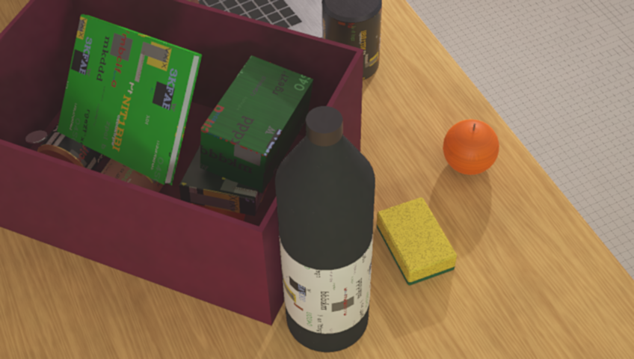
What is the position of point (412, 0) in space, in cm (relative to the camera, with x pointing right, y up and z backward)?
(22.1, 41.5, -224.0)

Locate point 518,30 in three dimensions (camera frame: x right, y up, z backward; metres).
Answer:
(0.453, 0.335, -2.172)

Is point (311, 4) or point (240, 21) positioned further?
point (311, 4)

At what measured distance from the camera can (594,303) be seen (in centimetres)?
103.4

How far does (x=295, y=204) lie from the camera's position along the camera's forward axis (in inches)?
32.42

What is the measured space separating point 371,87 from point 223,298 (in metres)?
0.368

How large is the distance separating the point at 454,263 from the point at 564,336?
0.452ft

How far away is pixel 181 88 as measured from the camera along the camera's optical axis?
0.960 m

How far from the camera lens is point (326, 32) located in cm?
119.6

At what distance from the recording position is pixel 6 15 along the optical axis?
1335mm

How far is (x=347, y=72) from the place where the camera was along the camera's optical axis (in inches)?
40.05

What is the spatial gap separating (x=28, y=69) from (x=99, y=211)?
9.52 inches

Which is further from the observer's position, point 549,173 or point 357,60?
point 549,173

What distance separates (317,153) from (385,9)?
1.907 feet

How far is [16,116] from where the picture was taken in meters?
1.132

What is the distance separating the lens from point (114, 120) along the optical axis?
1.029 m

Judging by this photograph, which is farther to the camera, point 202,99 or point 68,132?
point 202,99
